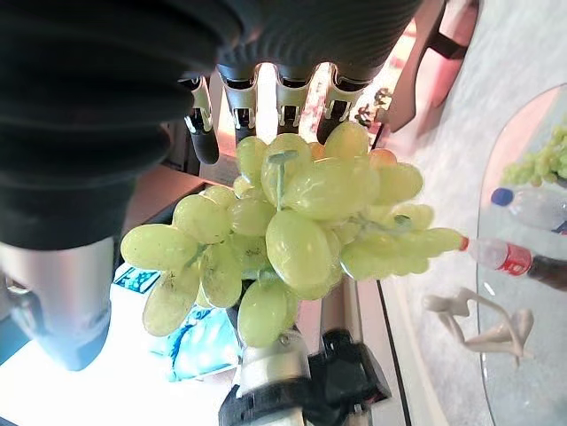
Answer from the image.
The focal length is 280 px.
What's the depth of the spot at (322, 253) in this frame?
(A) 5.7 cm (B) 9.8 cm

(B) 9.8 cm

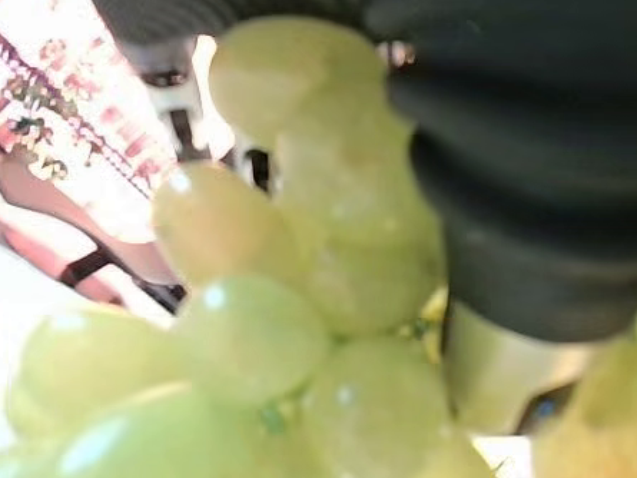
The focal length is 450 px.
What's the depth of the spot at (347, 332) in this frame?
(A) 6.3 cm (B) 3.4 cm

(A) 6.3 cm

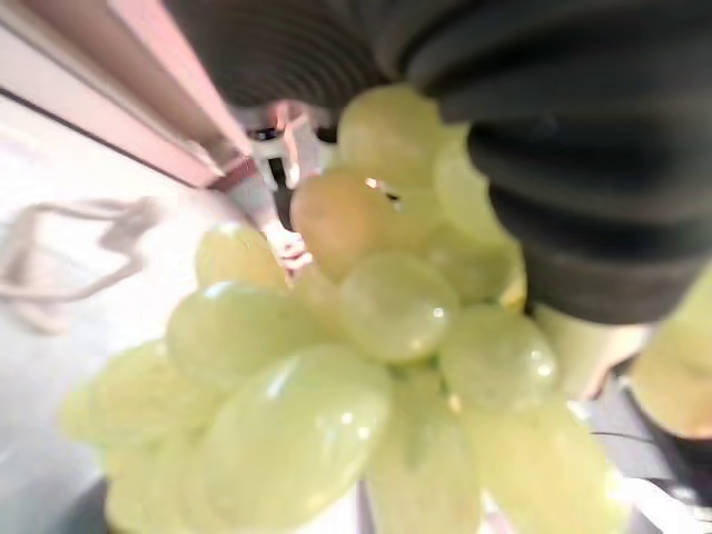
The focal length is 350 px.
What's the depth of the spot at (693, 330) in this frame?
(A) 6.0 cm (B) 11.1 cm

(B) 11.1 cm

